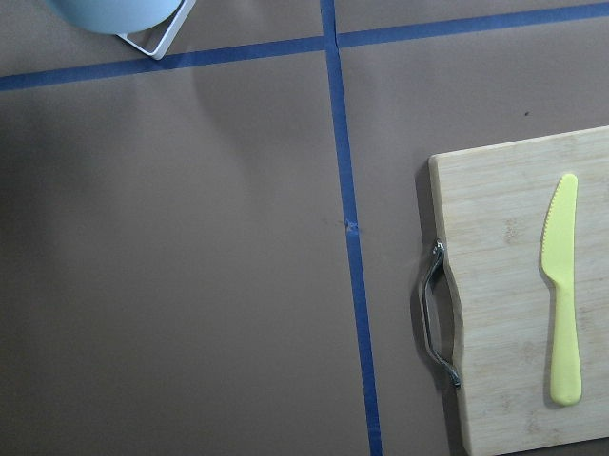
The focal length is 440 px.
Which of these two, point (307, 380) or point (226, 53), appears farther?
point (307, 380)

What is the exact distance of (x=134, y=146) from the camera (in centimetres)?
31.4

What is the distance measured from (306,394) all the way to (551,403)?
0.18 meters

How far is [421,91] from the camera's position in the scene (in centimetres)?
31.6

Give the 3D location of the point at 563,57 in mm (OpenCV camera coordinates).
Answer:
(186, -124, 316)

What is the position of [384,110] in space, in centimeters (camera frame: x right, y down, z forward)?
(5.8, -8.6, 31.7)

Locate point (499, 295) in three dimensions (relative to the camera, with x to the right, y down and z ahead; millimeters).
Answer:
(140, 48, 319)

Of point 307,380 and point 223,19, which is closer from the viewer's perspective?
point 223,19

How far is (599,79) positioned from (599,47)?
23 mm

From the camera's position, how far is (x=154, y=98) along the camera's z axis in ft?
1.02

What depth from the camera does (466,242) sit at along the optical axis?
1.031ft

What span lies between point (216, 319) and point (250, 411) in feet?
0.25

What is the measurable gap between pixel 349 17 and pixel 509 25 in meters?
0.11

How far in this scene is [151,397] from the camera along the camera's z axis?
334 millimetres

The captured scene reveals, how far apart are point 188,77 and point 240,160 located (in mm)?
67

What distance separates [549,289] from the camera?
1.044ft

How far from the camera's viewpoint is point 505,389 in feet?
1.07

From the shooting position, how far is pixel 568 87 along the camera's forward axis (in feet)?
1.04

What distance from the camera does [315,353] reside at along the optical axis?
335 millimetres

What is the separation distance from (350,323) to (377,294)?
0.097 ft
